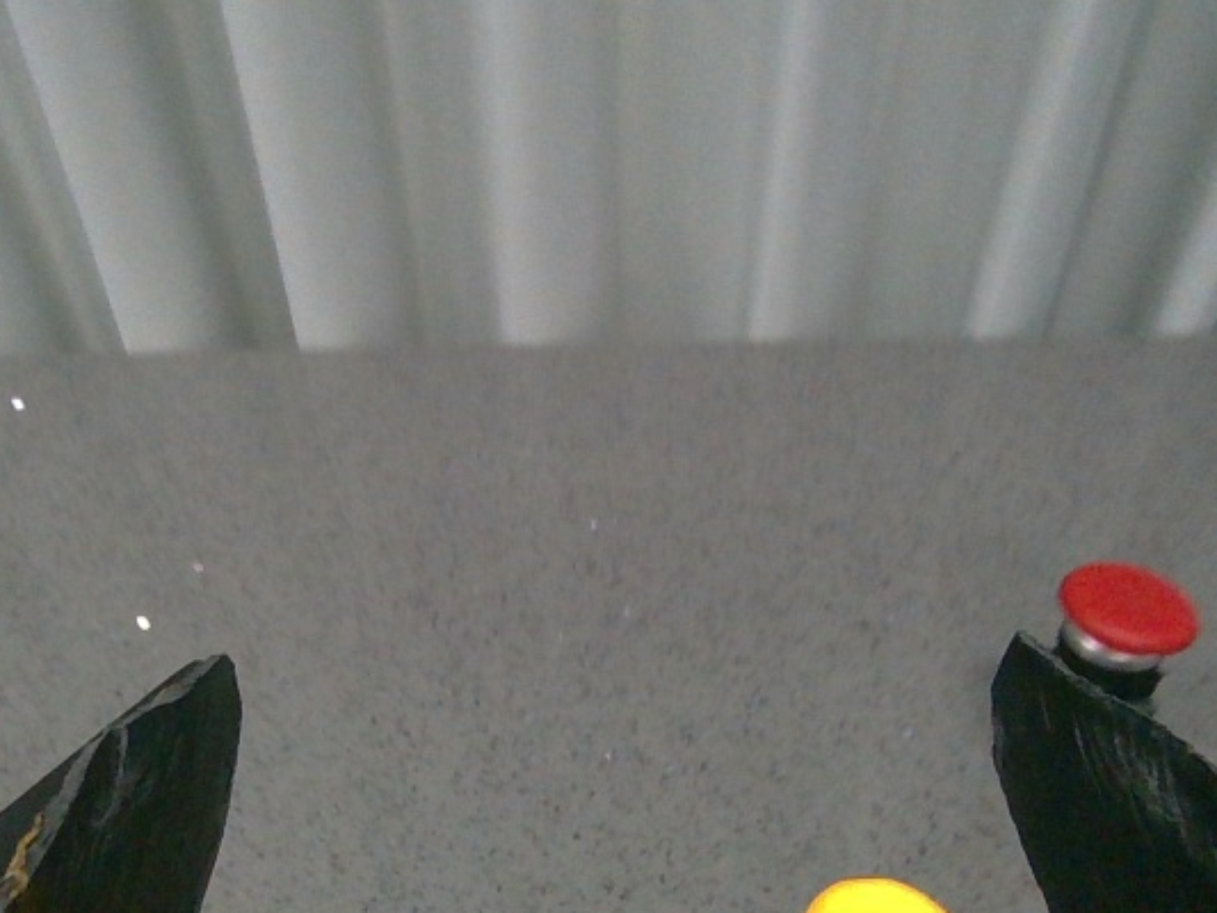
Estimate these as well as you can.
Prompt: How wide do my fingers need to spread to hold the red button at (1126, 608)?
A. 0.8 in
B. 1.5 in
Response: B

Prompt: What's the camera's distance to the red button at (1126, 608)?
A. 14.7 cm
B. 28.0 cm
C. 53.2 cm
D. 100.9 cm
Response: B

